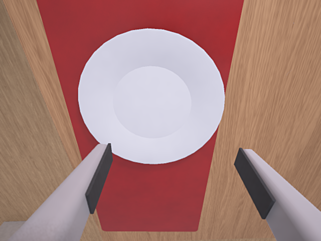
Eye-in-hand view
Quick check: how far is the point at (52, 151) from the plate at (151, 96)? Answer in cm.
156.8
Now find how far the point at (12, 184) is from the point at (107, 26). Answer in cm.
215.1
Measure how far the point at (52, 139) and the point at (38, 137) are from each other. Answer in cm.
11.2
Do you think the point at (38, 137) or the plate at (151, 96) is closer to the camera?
plate at (151, 96)
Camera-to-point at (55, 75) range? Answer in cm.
23.2
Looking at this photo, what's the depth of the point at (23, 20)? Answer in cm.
20.0
